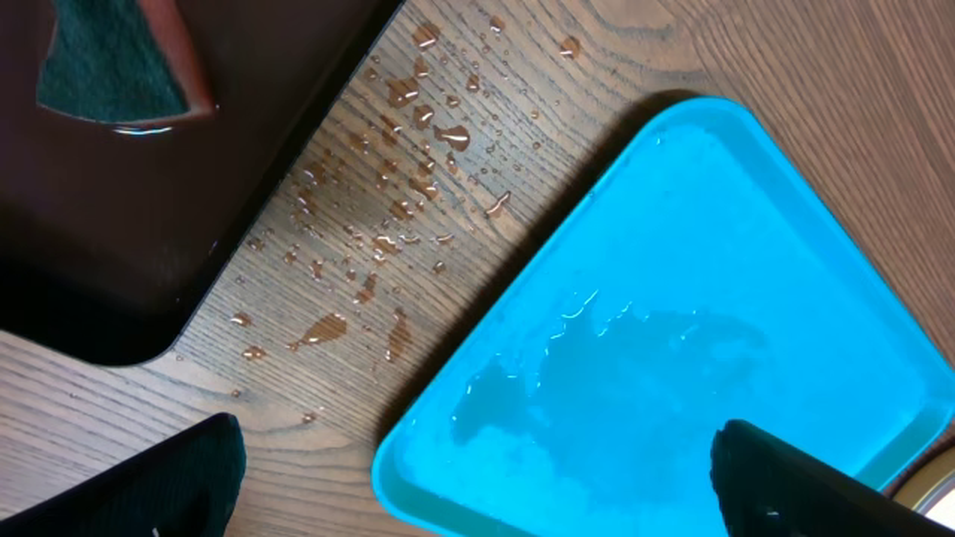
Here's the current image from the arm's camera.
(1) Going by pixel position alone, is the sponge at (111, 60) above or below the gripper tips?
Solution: above
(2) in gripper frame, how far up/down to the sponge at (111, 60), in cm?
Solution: 6.4 cm up
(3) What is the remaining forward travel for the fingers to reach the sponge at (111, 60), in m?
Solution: 0.107 m
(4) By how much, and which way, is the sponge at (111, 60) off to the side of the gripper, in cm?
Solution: 12.5 cm to the left
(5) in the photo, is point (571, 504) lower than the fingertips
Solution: yes
